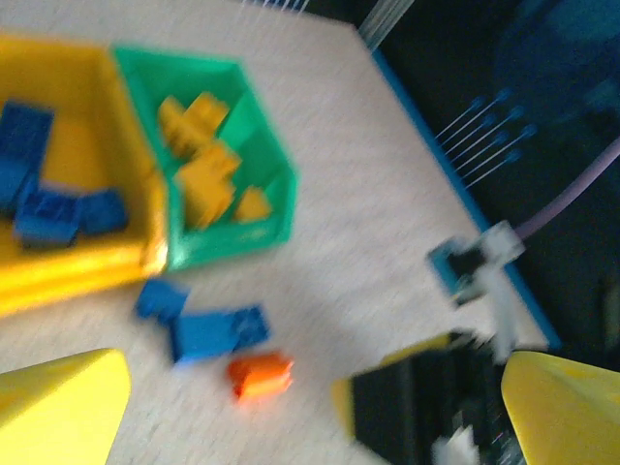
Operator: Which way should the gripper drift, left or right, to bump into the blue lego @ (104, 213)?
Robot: left
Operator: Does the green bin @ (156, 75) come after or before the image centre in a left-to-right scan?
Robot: before
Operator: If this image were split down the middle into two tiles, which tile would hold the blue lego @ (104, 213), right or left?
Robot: left
